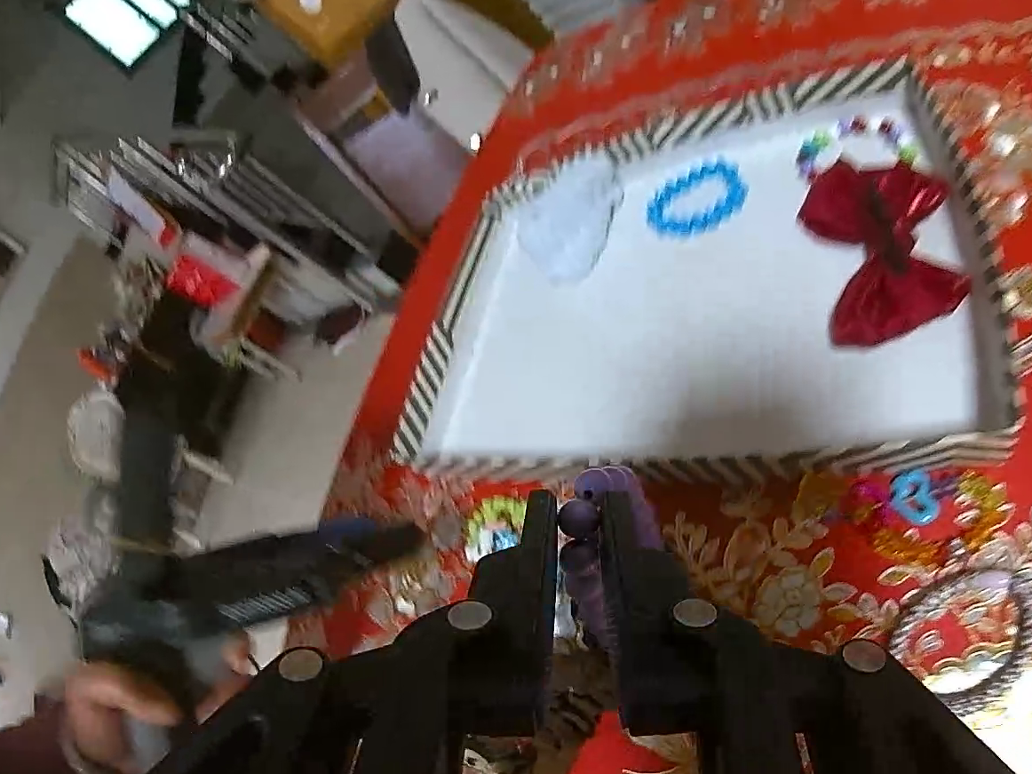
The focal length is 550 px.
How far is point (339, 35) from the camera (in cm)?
105.0
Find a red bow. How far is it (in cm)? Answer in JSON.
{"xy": [880, 252], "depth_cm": 21.4}
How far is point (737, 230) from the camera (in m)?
0.295
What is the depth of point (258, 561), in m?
0.188
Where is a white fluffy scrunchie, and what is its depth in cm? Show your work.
Position in the image: (569, 227)
Opposite edges: (545, 185), (605, 245)
Size in the image = √((605 − 545)² + (245 − 185)²) = 85 px
Actual size ≈ 5.6 cm
Depth = focal length × actual size ÷ size in the image = 550 × 5.6 ÷ 85 = 36.2 cm
